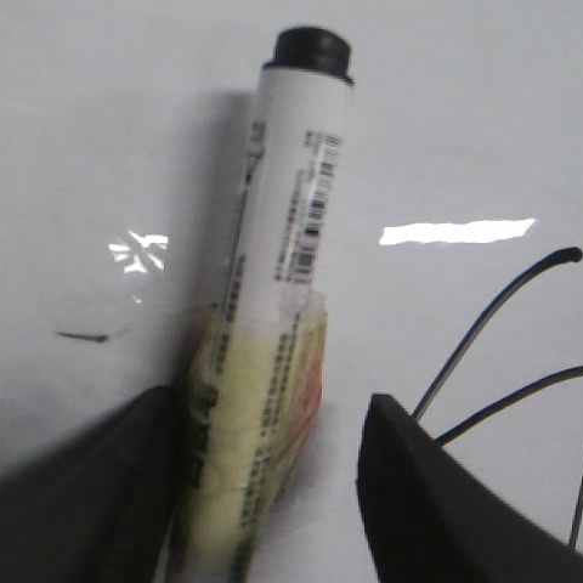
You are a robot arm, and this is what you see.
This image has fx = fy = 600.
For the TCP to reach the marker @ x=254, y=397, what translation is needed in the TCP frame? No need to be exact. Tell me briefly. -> I'd say 0 cm left, 2 cm up and 1 cm back.
